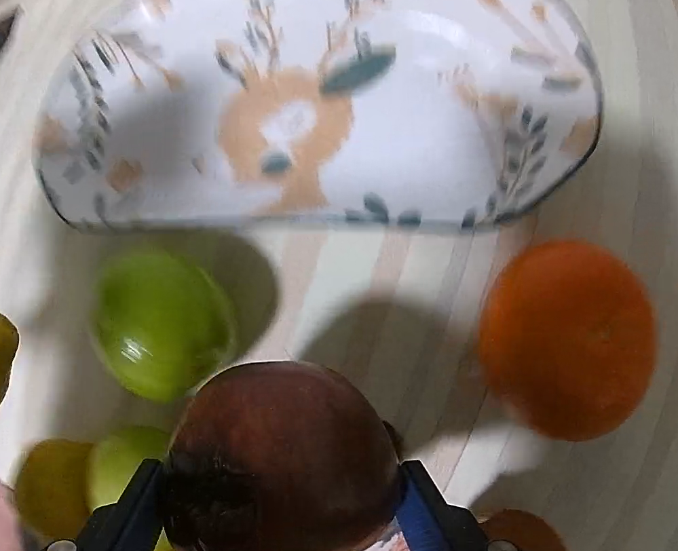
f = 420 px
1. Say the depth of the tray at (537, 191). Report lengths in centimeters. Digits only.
13.1
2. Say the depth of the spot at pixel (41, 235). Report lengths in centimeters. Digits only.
21.2
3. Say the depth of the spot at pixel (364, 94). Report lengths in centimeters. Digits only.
17.2
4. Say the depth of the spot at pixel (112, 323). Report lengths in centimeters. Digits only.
13.1
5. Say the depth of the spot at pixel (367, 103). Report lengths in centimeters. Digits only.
17.1
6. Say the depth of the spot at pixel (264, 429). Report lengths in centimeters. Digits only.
8.4
